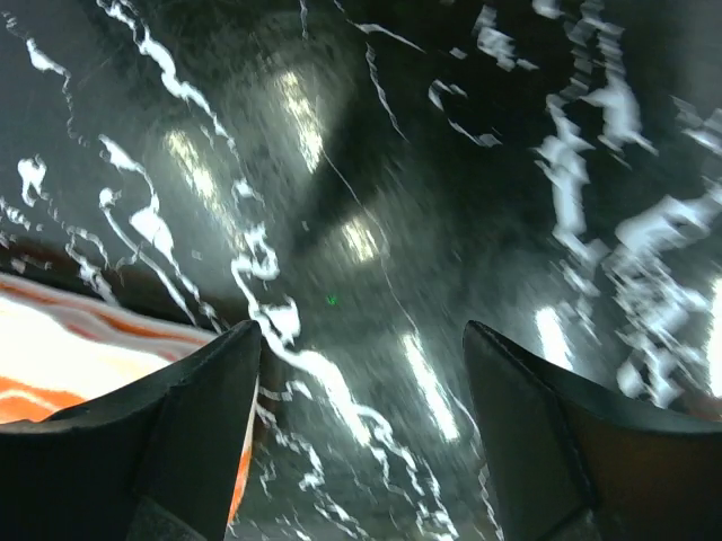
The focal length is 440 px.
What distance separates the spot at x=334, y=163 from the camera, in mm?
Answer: 138 millimeters
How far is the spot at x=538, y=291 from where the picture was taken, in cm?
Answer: 15.3 centimeters
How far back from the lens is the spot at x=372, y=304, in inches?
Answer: 6.7 inches
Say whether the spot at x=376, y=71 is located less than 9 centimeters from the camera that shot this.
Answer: no
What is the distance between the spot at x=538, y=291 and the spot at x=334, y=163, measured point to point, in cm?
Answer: 8.2 centimeters
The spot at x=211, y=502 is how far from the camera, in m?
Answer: 0.103 meters
